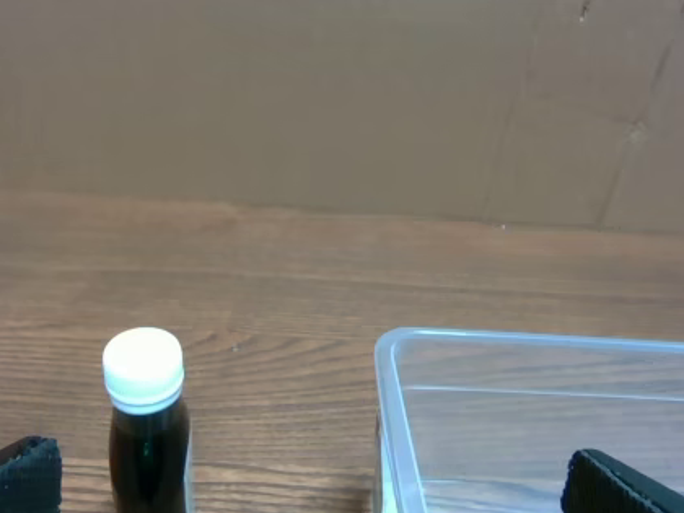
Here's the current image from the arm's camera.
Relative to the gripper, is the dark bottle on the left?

Yes

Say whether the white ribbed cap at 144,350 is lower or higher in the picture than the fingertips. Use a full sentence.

The white ribbed cap at 144,350 is higher in the picture.

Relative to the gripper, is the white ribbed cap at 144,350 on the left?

Yes

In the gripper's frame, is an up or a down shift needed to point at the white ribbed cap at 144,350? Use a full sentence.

In gripper coordinates, pointing straight at the white ribbed cap at 144,350 requires the gripper to move down.

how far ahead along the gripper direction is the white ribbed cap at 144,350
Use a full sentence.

Measured along the approach axis, the fingertips are short of the white ribbed cap at 144,350 by 9.7 cm.

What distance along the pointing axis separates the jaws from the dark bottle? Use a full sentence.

To be level with the dark bottle, the gripper must still advance 8.1 cm.

